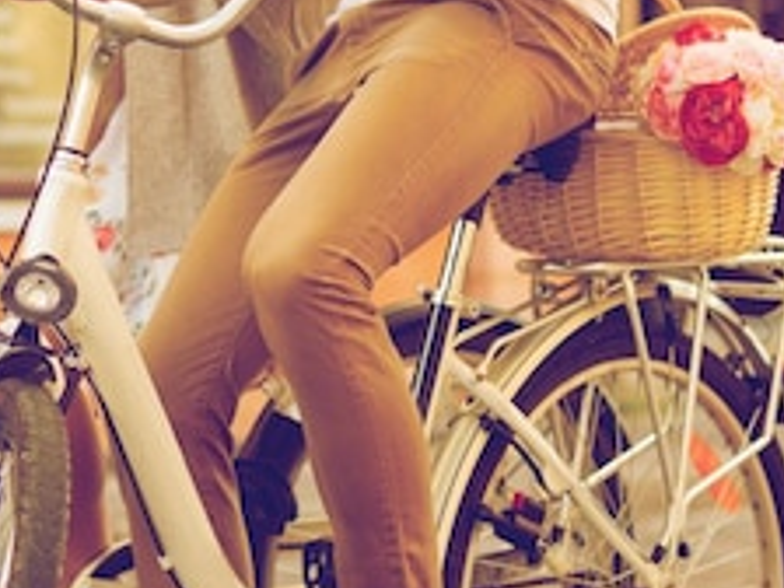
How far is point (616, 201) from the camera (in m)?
3.80
